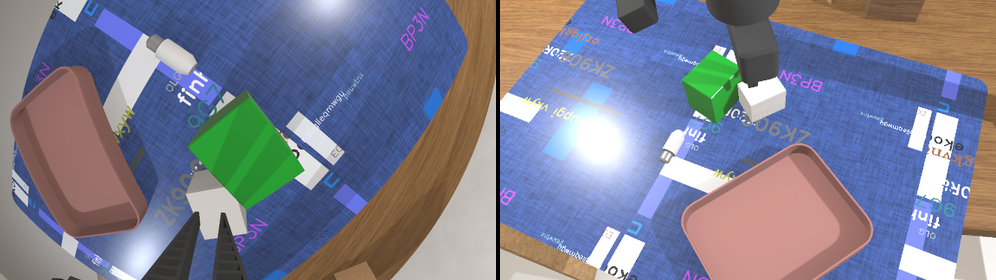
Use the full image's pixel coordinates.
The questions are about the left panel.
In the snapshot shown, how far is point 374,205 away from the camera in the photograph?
0.749 feet

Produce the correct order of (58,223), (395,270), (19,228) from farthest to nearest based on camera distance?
(19,228), (395,270), (58,223)

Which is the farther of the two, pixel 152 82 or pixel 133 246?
pixel 133 246

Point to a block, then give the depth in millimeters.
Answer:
(214, 203), 167 millimeters

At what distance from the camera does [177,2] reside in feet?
0.511

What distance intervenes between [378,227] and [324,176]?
129 mm

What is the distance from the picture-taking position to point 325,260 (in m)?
0.253

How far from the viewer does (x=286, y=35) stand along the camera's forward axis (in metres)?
0.169

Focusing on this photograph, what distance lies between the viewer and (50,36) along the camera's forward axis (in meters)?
0.150

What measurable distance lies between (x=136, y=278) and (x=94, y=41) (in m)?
0.321

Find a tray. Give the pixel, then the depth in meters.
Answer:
(76, 156), 0.190 meters

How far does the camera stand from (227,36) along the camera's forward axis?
0.167m

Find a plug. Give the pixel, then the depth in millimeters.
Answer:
(172, 54), 153 millimeters

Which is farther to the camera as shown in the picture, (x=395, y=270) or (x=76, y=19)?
(x=395, y=270)

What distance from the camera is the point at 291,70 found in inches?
7.02

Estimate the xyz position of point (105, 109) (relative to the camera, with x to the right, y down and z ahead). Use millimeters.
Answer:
(-138, -30, 180)

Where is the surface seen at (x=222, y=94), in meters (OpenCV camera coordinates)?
(-0.022, -0.039, 0.182)

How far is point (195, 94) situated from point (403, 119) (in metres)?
0.214

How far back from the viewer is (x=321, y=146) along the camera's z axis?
0.657 ft

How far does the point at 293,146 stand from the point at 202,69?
0.106 m
